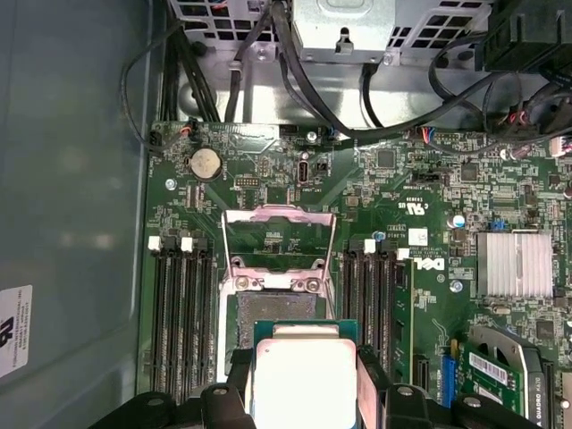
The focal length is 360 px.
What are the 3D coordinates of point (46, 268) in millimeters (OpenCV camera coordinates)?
(-96, 20, 142)

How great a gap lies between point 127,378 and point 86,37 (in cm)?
19.7

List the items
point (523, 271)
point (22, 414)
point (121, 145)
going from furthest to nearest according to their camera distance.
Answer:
point (523, 271) > point (121, 145) > point (22, 414)

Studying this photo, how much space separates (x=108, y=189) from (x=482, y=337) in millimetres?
226

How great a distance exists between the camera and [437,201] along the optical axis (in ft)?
0.796

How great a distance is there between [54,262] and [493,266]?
24.8 cm

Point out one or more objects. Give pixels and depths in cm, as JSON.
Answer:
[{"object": "case wall", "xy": [72, 178], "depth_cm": 15.8}]

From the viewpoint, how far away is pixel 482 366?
0.195 m

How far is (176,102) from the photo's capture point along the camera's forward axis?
0.857 feet

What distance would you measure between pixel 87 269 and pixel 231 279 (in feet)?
0.287

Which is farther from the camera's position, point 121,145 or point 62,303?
point 121,145

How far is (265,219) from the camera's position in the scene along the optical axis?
0.240m

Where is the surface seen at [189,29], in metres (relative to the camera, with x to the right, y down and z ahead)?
(-0.066, -0.130, 0.243)

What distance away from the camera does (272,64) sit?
26.2 centimetres

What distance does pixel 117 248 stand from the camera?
20.5 centimetres

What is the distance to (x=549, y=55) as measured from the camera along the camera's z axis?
184mm

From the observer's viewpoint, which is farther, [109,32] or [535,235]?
[535,235]

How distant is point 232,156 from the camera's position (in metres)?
0.243
